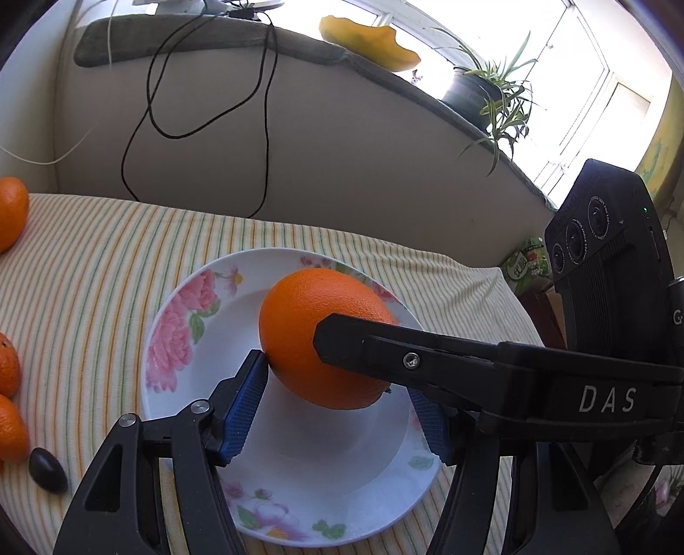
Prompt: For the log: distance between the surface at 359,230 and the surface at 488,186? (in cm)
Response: 31.4cm

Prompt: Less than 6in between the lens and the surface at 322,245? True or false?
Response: false

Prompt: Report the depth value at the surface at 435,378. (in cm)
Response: 6.0cm

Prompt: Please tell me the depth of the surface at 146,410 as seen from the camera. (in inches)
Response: 2.9in

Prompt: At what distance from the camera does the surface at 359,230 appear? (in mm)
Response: 528mm

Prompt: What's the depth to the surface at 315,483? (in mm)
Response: 101mm

